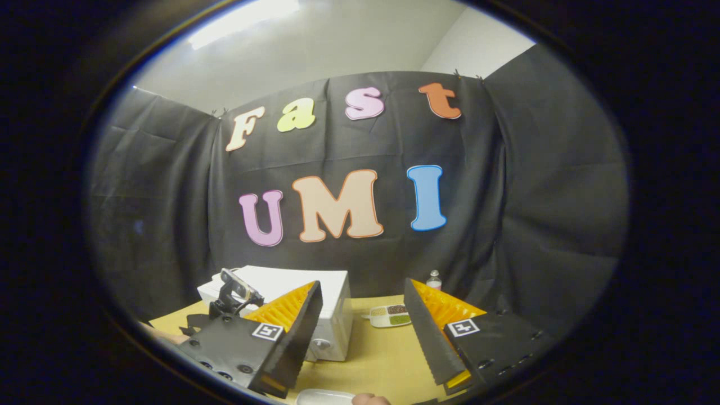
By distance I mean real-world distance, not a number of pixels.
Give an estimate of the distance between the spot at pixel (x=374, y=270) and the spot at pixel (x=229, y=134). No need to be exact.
1.19 meters
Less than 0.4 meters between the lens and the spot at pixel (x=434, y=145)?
No
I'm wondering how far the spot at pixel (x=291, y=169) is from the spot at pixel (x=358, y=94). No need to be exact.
0.55 meters
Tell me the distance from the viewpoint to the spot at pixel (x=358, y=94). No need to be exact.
0.76 meters
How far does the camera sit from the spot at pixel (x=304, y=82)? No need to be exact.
0.90 meters
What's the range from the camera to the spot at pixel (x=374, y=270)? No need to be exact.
0.76 meters
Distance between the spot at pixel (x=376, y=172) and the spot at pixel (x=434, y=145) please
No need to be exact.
0.30 meters
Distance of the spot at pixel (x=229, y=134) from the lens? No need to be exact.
0.80 meters
